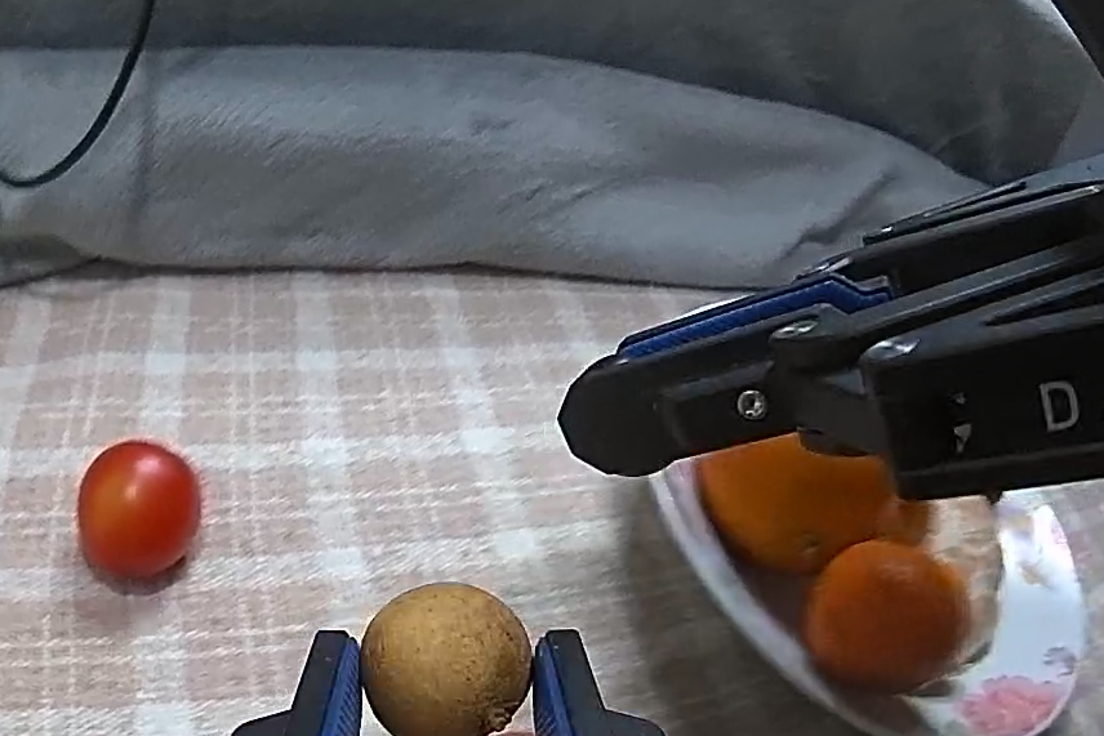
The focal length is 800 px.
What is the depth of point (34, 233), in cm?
23.3
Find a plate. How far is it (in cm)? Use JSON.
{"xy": [1045, 614], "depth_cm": 20.8}
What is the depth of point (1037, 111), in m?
0.367
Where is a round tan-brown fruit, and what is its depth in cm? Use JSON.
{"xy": [448, 665], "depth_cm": 11.0}
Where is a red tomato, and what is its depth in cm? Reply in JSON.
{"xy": [138, 511], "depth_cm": 17.2}
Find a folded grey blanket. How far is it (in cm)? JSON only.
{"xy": [207, 111], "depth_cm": 23.4}
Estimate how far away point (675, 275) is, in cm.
32.6
